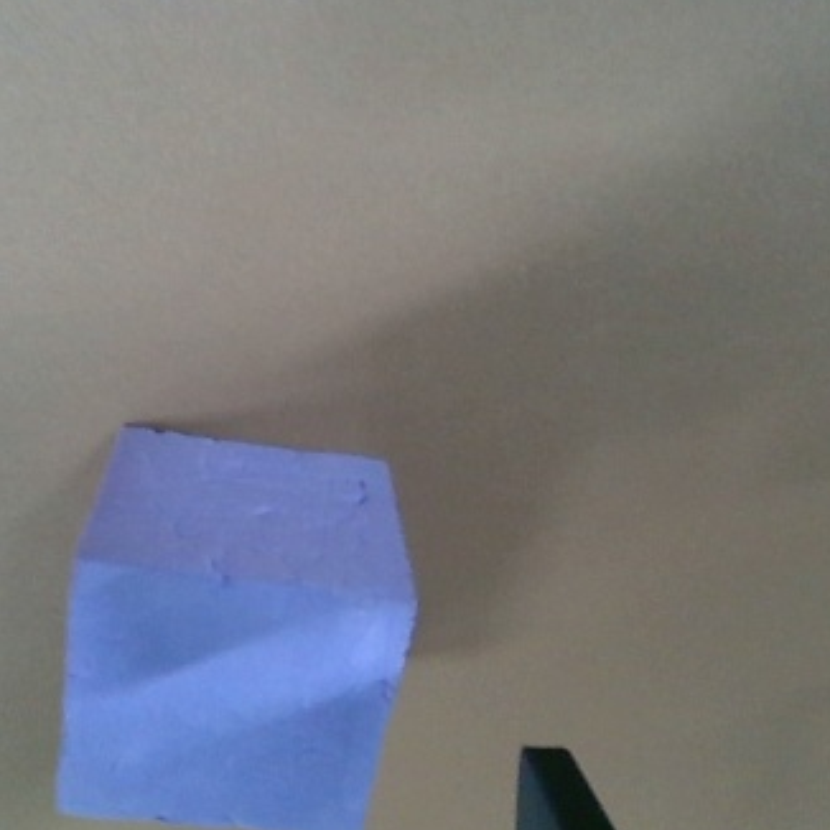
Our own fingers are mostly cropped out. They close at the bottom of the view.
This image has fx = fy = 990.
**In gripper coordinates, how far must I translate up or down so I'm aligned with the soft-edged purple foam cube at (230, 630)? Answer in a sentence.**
For the arm to point straight at the soft-edged purple foam cube at (230, 630), its up/down shift in the tool frame is 0.9 in up.

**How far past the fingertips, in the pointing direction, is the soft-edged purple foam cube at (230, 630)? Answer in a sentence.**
The forward offset of the soft-edged purple foam cube at (230, 630) from the gripper's fingertips along the gripper's axis is 0.6 in.

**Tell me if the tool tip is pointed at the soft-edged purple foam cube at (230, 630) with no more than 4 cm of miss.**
Yep

